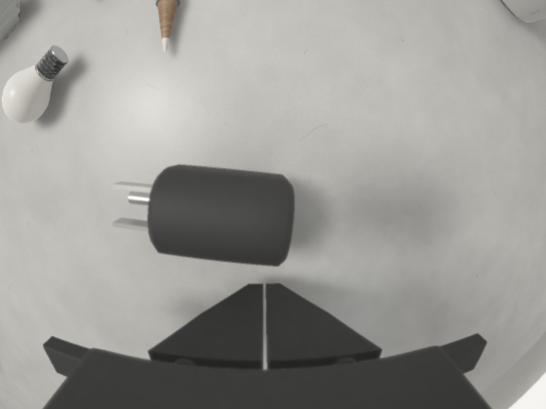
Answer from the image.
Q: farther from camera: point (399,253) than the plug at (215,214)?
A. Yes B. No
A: A
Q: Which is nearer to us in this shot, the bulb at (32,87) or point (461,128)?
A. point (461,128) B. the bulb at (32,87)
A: B
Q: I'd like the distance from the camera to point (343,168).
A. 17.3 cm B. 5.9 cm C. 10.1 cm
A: C
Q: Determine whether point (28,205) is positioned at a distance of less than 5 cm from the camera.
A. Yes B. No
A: B
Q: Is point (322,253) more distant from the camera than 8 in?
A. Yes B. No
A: B
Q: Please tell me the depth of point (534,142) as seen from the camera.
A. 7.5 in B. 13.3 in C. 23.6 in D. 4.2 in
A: D
